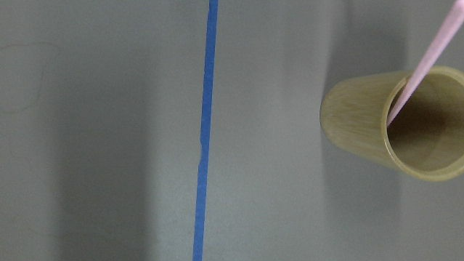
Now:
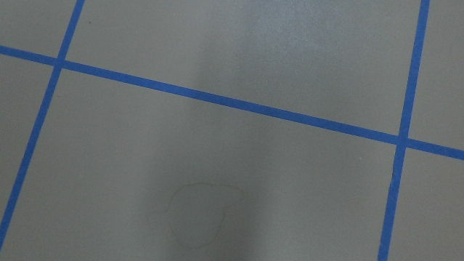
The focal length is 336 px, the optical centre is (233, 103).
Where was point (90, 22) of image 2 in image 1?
out of view
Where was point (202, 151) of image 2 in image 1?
[5, 11]
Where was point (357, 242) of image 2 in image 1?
[182, 75]
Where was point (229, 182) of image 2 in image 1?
[40, 39]
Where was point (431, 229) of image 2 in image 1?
[251, 50]
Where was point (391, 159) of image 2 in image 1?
out of view
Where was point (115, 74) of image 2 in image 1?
out of view
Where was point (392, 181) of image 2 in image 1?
[209, 10]
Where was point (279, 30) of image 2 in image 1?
out of view
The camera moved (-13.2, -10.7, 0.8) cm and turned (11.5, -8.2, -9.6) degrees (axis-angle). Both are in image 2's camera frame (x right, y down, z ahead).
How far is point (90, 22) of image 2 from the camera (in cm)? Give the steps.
Same point in image 1: out of view, so can't triangulate
Depth by eye ≈ 40.5 cm
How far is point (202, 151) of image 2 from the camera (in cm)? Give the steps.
Same point in image 1: (5, 11)
Lens distortion: small
With the camera's turn undone = (5, 11) rotated by (-11.5, 8.2, 9.6) degrees = (87, 56)
Disparity in x = 87 - 202 = -115 px
Pixels from centre = 87 - 233 = -146 px
Depth = (focal length * move right - pixels from centre * move ahead) / disparity = (336 * (-13.2) - (-146) * 0.8) / (-115) = (-4435.2 - (-116.8)) / (-115) = -4318.4 / (-115) = 37.6 cm
